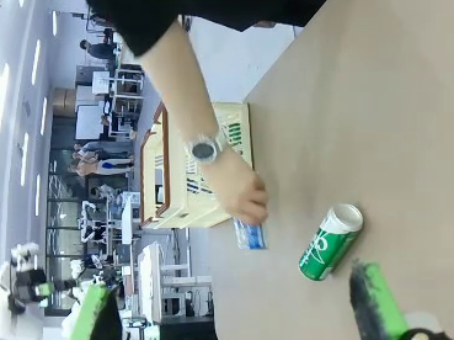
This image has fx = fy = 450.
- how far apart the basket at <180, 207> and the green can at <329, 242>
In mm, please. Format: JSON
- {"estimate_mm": 405}
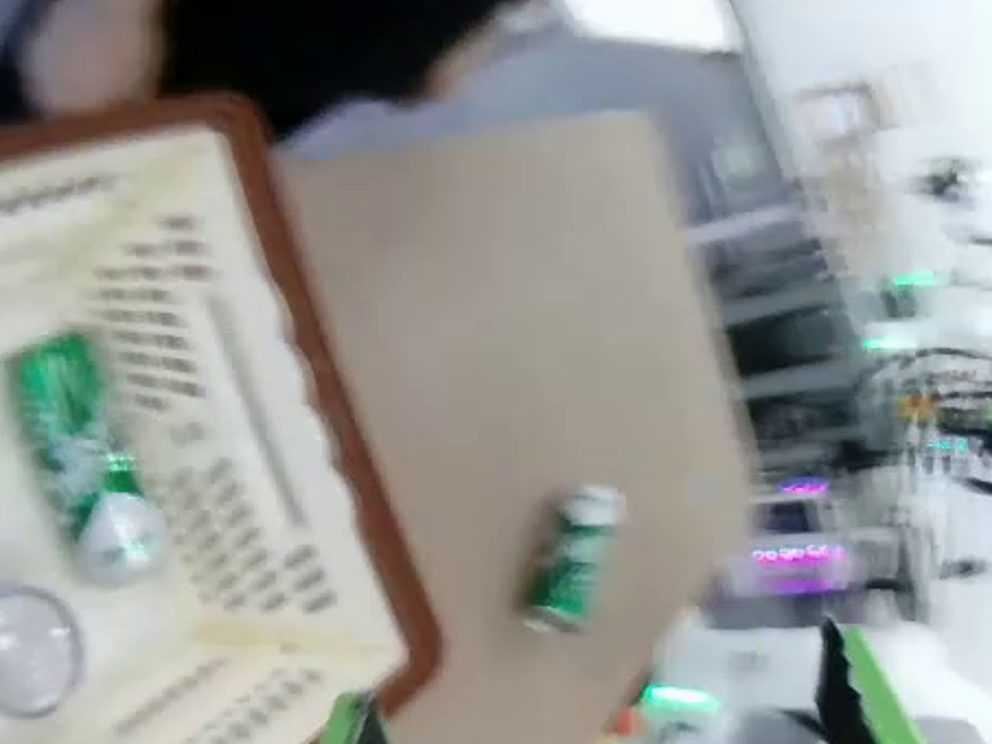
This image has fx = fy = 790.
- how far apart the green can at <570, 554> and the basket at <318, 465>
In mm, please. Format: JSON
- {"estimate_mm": 404}
